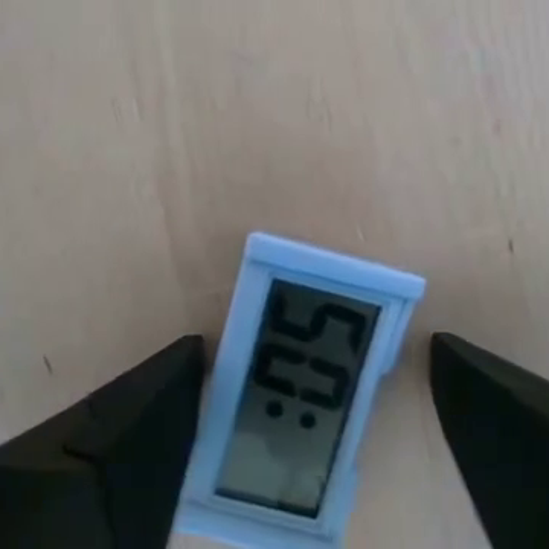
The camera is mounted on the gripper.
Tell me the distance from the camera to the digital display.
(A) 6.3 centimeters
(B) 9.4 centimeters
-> B
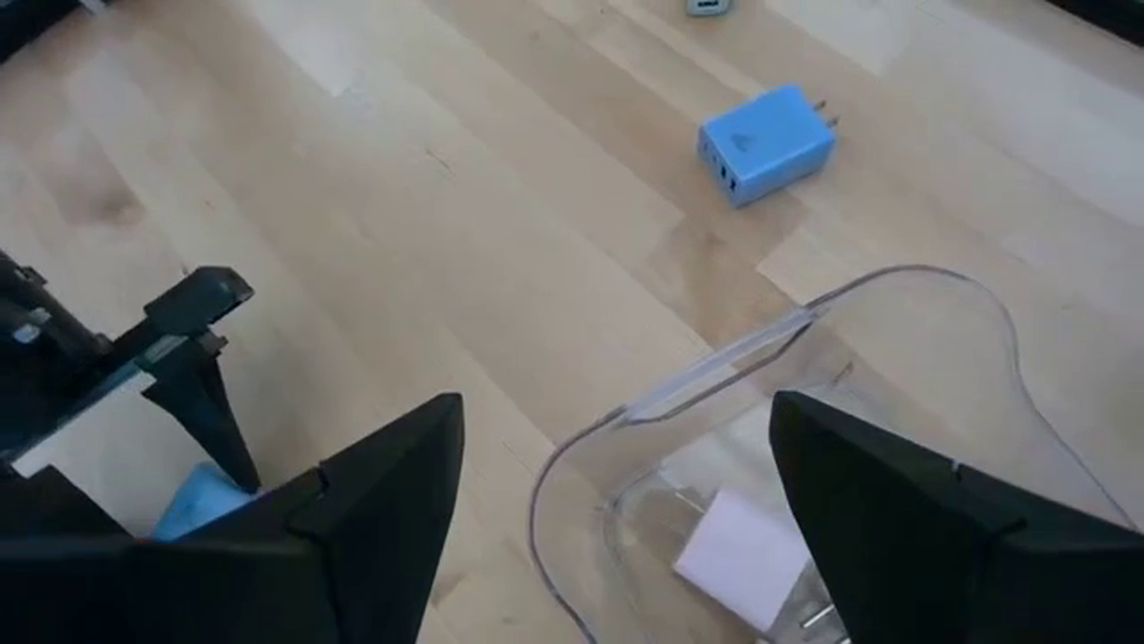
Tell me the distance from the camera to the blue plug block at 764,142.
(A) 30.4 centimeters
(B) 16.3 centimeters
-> A
